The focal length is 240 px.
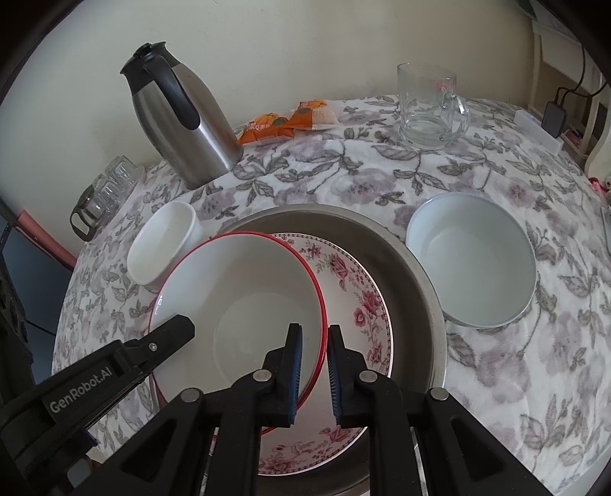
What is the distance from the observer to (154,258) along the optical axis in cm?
26.9

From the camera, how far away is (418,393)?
0.070 metres

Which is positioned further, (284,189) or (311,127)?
(311,127)

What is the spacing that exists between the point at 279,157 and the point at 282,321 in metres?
0.257

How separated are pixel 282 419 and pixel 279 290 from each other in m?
0.099

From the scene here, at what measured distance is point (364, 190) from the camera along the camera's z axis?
256mm

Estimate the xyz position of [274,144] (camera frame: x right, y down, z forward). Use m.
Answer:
(-0.060, -0.210, 0.352)

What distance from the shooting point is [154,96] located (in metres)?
0.207

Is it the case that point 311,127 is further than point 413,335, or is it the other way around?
point 311,127

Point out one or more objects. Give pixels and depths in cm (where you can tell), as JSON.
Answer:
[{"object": "clear glass mug", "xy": [430, 107]}, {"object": "steel thermos jug", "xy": [183, 118], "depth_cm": 21.6}, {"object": "floral plate", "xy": [363, 305], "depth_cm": 15.1}, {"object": "red-rimmed bowl", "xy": [244, 305], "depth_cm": 16.5}, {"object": "steel tray", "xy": [416, 267], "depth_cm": 13.6}]

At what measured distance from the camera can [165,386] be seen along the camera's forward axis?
108 mm

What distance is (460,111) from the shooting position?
0.180 meters

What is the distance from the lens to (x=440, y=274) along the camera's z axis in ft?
0.558

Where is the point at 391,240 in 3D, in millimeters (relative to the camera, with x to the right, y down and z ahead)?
(55, -20, 151)

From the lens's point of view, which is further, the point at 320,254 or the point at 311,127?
the point at 311,127

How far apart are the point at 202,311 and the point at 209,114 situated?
0.990 feet

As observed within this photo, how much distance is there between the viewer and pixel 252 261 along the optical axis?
0.149 metres

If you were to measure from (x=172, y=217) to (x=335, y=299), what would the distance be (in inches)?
9.35
